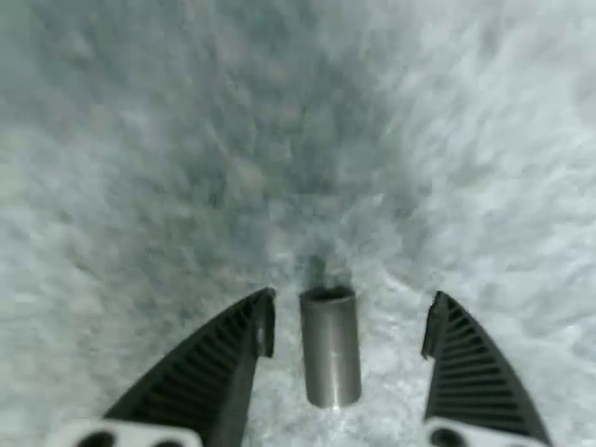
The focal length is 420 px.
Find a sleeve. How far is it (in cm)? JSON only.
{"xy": [331, 348], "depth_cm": 12.6}
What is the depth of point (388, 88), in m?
0.134
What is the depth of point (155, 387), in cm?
8.4
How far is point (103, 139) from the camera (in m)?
0.134
